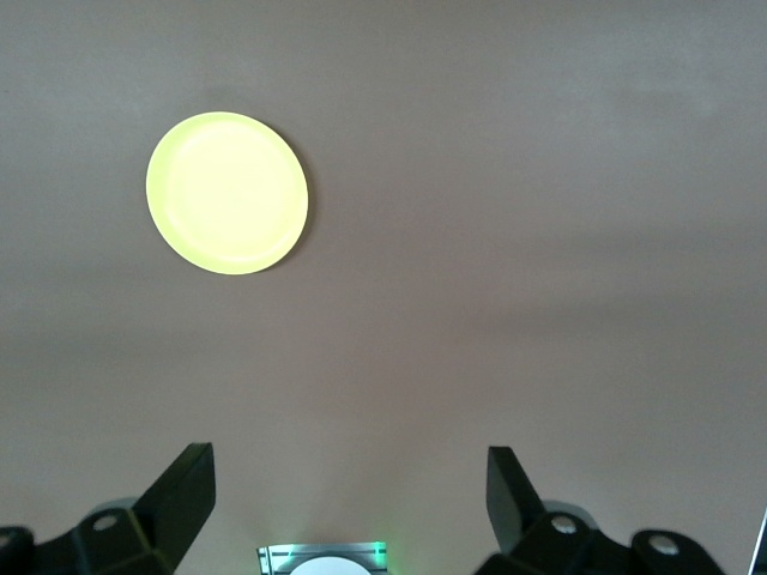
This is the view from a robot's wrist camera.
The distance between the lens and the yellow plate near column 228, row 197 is 54.7 cm.
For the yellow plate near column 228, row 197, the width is 18.5 cm.
